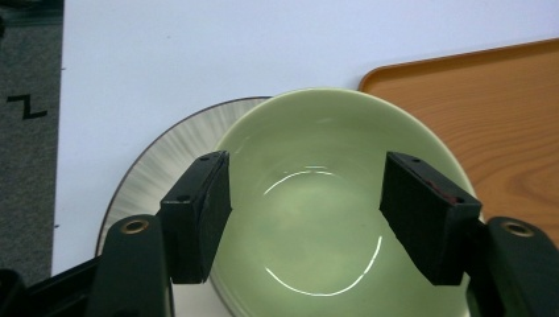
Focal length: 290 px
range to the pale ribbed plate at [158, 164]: 17 centimetres.
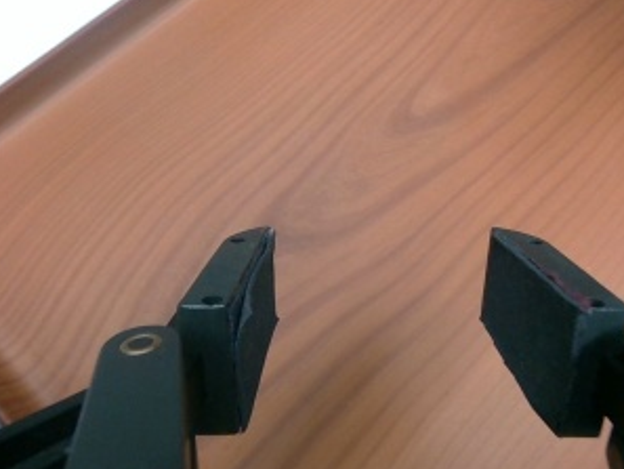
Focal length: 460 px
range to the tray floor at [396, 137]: 18 centimetres.
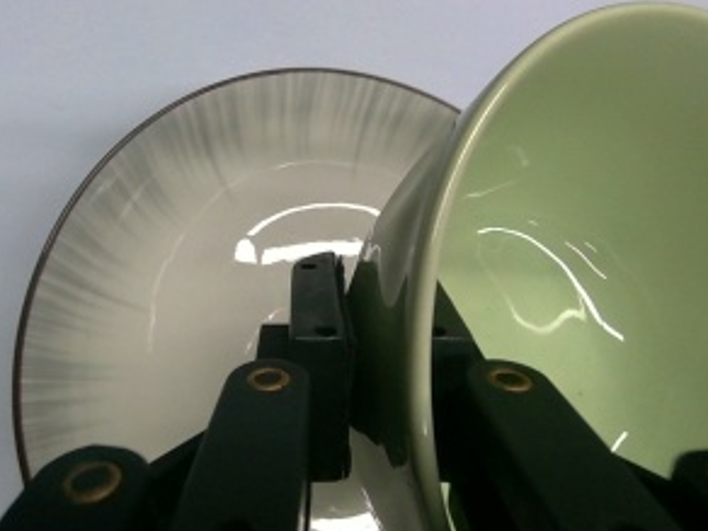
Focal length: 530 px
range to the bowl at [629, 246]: 13 centimetres.
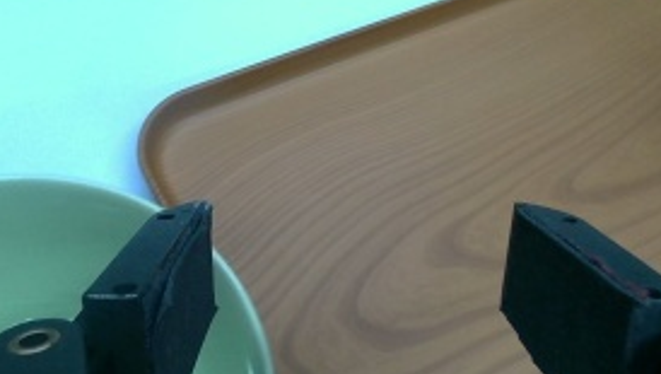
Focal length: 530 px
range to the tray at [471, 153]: 26 centimetres.
